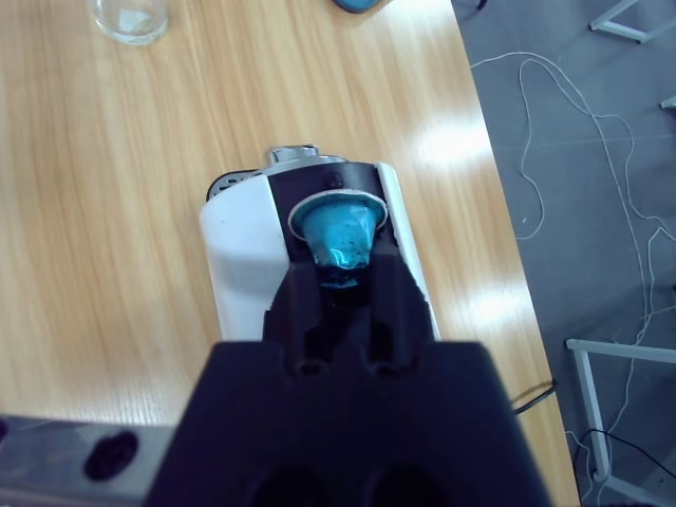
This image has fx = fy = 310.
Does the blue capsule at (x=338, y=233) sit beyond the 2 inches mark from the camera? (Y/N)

Y

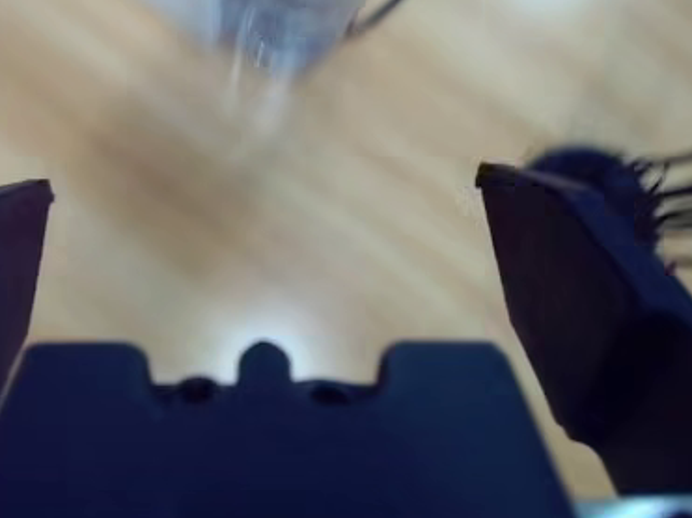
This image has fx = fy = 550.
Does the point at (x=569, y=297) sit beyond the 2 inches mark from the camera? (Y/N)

Y

